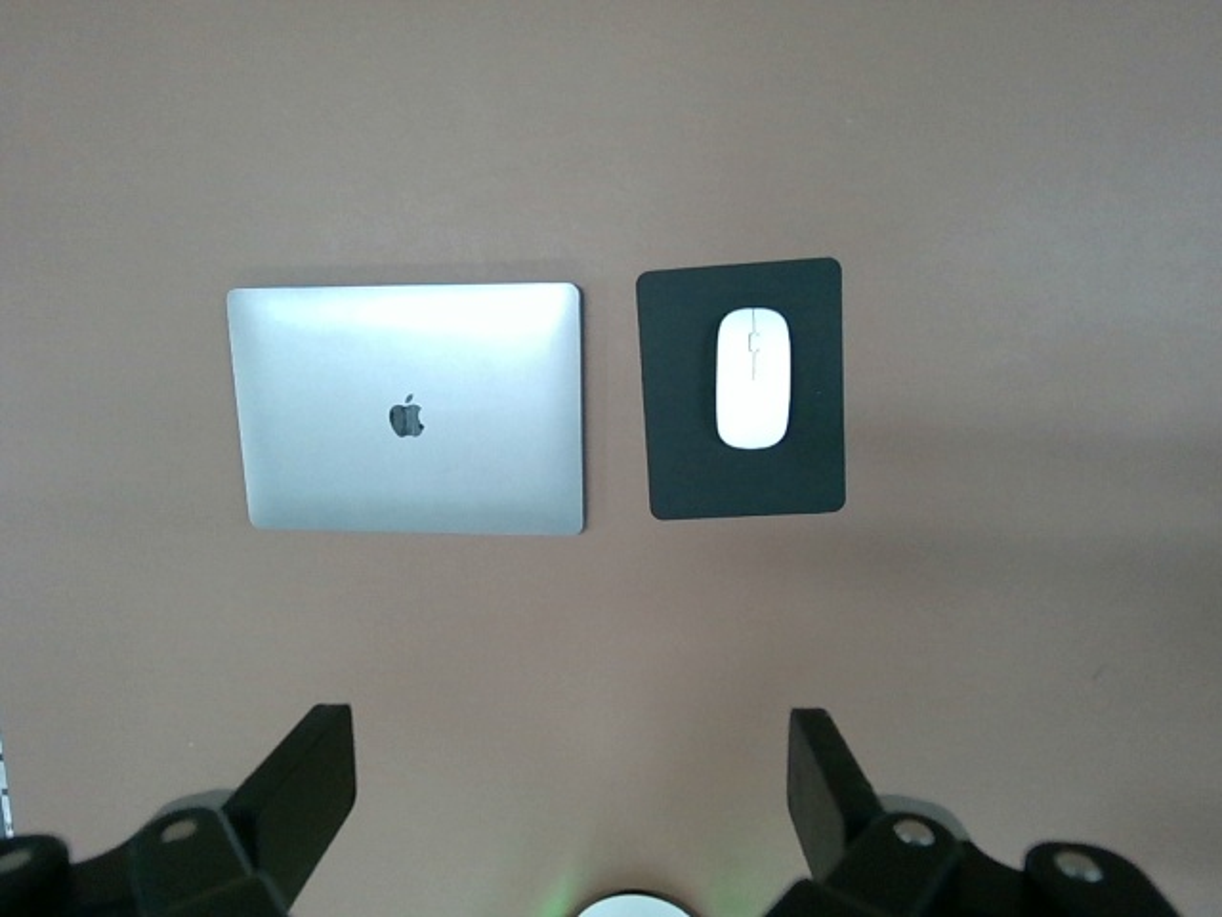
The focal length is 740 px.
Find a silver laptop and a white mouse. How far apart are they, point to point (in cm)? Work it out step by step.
Silver laptop: at (405, 409), depth: about 63.5 cm
White mouse: at (753, 335), depth: about 58.7 cm
Offset in the image plane: about 29.4 cm
Depth offset = 63.5 - 58.7 = 4.8 cm
Total distance = sqrt(offset in the image plane^2 + depth offset^2) = sqrt(29.4^2 + 4.8^2) = 29.8 cm
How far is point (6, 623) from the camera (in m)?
0.719
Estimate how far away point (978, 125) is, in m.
0.562
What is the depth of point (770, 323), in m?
0.586
